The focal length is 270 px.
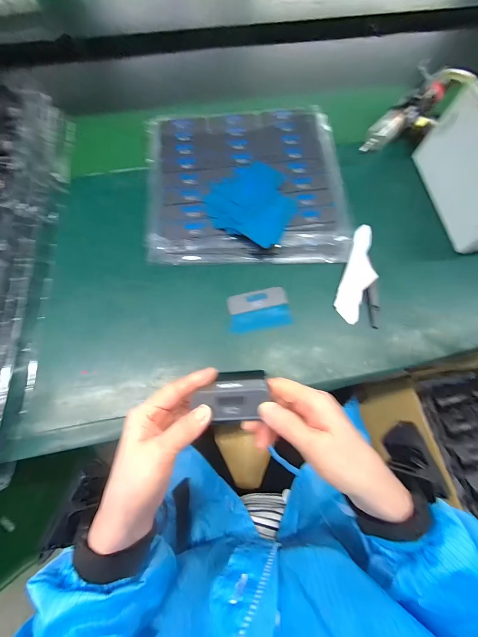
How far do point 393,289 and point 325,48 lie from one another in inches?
22.50

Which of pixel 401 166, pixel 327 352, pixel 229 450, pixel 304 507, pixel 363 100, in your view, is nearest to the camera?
pixel 327 352

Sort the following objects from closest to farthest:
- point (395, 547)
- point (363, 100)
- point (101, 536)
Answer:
1. point (101, 536)
2. point (395, 547)
3. point (363, 100)

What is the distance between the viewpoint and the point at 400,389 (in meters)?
0.528

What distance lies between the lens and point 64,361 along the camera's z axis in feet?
1.012

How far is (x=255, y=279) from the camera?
0.343m

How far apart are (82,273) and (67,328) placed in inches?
2.79

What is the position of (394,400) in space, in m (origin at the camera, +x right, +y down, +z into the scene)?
(0.305, 0.161, 0.533)

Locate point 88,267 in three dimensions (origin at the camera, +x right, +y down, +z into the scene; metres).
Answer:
(-0.188, -0.063, 0.339)

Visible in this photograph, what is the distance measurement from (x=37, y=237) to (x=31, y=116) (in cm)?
17.2

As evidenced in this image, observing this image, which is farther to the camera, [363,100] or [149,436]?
[363,100]

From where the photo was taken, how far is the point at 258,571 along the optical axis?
0.206m

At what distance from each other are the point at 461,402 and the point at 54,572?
759 mm

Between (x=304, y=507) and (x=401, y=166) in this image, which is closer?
(x=304, y=507)

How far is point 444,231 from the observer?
1.256ft

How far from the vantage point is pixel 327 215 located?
0.355 metres

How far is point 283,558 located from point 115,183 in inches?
18.28

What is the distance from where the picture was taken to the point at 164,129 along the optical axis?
0.393 meters

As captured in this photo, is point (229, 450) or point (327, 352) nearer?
point (327, 352)

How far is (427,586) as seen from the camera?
0.201 metres

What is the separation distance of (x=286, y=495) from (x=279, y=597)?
0.198 m

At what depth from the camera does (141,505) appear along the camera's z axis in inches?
8.20

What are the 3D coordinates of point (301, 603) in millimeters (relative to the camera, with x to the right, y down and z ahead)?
(44, 201, 192)
